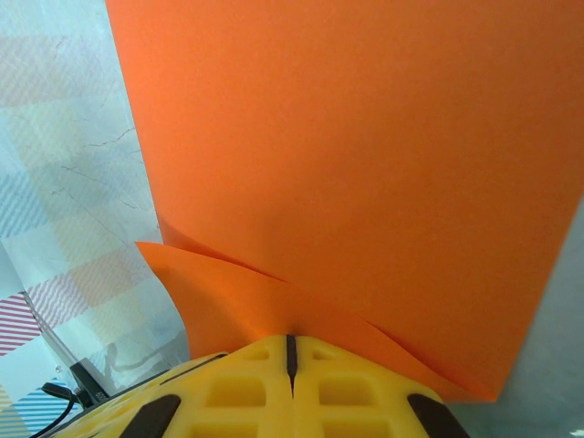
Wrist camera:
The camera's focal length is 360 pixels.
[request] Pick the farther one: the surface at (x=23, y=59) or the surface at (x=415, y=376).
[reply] The surface at (x=23, y=59)
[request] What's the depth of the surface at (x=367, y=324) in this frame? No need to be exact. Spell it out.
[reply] Seventy-two millimetres
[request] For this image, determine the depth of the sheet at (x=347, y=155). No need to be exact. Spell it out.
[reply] Sixty-one millimetres
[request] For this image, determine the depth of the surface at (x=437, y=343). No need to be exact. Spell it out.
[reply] Sixty-three millimetres
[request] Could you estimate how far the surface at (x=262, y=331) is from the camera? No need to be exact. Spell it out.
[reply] One hundred millimetres
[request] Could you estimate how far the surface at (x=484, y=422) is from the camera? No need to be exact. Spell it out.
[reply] Sixty-four millimetres
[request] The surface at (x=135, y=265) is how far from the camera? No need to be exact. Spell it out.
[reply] One hundred fifty-five millimetres
